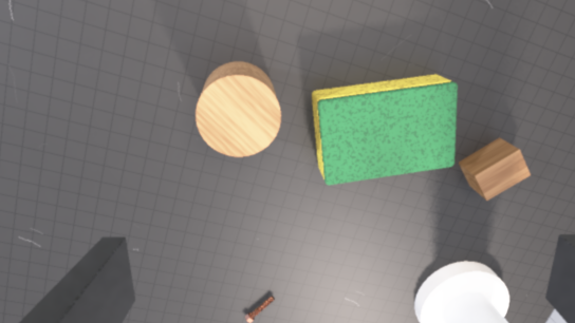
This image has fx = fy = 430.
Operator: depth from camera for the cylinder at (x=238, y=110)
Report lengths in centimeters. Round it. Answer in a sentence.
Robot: Looking through the camera, the cylinder at (x=238, y=110) is about 28 centimeters away.
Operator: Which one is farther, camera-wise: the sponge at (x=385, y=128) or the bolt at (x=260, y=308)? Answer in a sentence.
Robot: When the sponge at (x=385, y=128) and the bolt at (x=260, y=308) are compared by camera distance, the farther is the bolt.
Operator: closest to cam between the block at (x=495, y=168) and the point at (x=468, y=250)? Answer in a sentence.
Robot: The nearer to the camera, of the block at (x=495, y=168) and the point at (x=468, y=250), is the block at (x=495, y=168).
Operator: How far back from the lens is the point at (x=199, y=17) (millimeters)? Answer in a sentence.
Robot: Measured from the camera, the point at (x=199, y=17) is 311 millimeters away.
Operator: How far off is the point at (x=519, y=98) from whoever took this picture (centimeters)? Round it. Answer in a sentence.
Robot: The estimated depth of the point at (x=519, y=98) from the camera is 36 centimeters.
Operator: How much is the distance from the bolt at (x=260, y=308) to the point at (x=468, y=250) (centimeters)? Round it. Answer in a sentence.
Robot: Going straight from the bolt at (x=260, y=308) to the point at (x=468, y=250) covers 21 centimeters.
